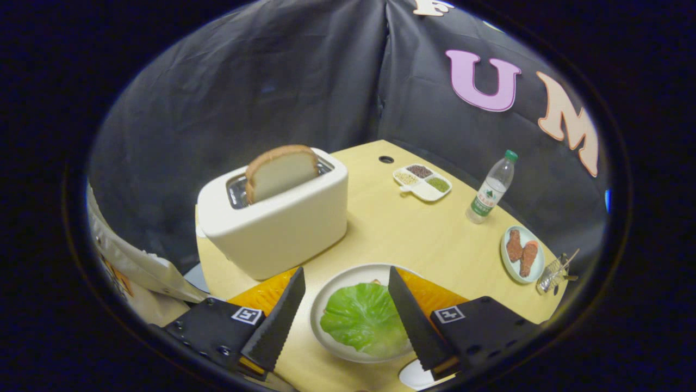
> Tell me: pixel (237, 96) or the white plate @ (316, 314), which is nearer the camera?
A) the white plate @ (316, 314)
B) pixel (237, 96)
A
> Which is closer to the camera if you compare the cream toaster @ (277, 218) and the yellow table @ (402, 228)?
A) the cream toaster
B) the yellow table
A
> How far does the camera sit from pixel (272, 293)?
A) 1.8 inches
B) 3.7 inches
B
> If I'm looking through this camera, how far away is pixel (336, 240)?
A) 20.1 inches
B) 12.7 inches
B
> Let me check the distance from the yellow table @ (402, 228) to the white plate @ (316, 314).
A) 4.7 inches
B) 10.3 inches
B
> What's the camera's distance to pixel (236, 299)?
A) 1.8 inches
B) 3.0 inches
B
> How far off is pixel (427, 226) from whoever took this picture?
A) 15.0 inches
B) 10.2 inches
A
